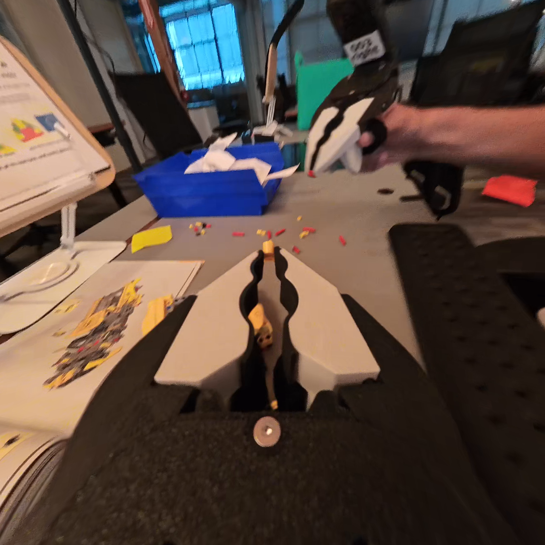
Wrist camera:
Prompt: What depth does the camera see the blue bin at (212, 188) at? Tell me briefly.
Response: Its depth is about 47.1 cm.

Prompt: Please tell me the depth of the surface at (251, 213) as seen from the camera. Tell me briefly.
Response: Depth: 49.8 cm.

Prompt: distance camera the black mat at (460, 324)
Tell me briefly.
Response: The camera is 21.5 cm from the black mat at (460, 324).

Prompt: Report the depth value at the instruction sheet at (97, 324). Tell me briefly.
Response: About 29.9 cm from the camera.

Prompt: does the camera sit more than 80 cm from the yellow slip at (151, 238)
Response: no

